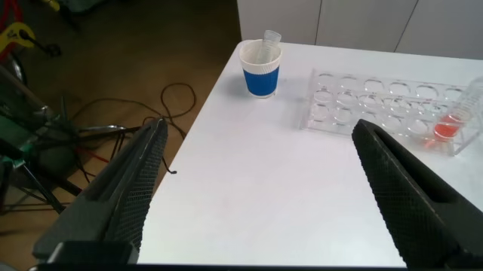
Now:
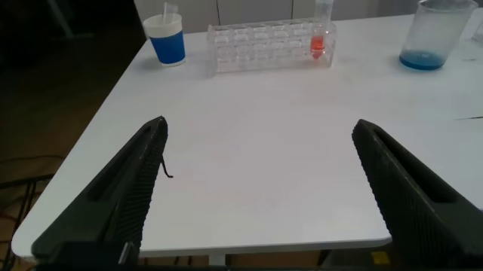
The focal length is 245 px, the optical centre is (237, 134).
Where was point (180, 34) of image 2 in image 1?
[276, 70]
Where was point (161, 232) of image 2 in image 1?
out of view
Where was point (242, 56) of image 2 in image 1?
[342, 119]
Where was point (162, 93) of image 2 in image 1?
[244, 139]
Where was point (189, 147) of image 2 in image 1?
[260, 233]
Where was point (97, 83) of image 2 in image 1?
[183, 32]
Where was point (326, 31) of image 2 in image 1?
[468, 121]
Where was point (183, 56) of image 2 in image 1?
[274, 89]
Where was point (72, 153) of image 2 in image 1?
[155, 196]
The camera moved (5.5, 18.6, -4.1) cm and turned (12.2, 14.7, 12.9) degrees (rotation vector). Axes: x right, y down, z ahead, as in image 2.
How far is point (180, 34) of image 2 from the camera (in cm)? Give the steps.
In image 1: (276, 70)
Lens distortion: small
Without the rotation = (276, 70) rotated by (-12.2, -14.7, -12.9) degrees = (204, 124)
Parallax in y = 124 - 34 = 90 px
Pixels from centre = 124 - 134 = -10 px
Depth = (focal length * move down - pixels from centre * move ahead) / parallax = (245 * 18.6 - (-10) * (-4.1)) / 90 = (4557 - 41) / 90 = 4516 / 90 = 50.2 cm
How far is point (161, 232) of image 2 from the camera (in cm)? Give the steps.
In image 1: out of view, so can't triangulate
Depth ≈ 25.8 cm
